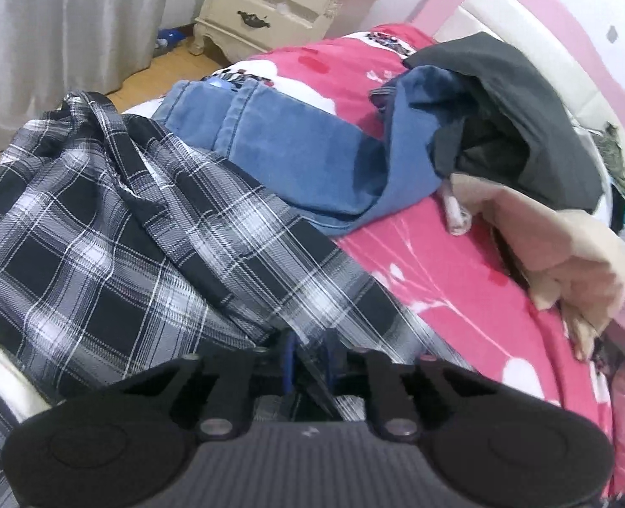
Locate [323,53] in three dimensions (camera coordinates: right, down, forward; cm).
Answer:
(1.7, -31.1, 41.0)

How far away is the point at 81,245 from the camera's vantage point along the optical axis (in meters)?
0.138

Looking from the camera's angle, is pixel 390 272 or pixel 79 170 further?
pixel 390 272

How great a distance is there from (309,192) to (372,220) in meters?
0.062

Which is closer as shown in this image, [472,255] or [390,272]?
[390,272]

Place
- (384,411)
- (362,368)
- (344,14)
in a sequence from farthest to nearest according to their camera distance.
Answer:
(344,14) → (362,368) → (384,411)

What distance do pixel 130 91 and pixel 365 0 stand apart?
0.925 metres

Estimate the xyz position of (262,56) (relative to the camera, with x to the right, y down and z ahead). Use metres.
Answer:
(-0.068, -0.272, 0.360)

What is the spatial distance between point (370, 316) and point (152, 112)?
241 millimetres

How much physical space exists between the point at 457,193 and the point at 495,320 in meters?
0.148

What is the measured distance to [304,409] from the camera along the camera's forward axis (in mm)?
156

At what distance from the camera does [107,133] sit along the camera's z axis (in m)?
0.150

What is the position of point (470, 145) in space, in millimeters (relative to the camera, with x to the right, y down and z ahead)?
(179, -124, 304)

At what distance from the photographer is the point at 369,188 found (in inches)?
10.77

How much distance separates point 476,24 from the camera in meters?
0.812

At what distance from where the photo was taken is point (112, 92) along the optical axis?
0.819m

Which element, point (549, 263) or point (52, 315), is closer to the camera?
point (52, 315)

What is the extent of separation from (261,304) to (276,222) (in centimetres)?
5.3

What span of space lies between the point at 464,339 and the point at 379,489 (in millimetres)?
254

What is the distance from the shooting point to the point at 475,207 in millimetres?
338

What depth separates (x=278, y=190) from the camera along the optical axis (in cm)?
22.2

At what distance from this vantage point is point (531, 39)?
742mm

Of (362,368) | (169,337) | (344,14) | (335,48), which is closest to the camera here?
(362,368)
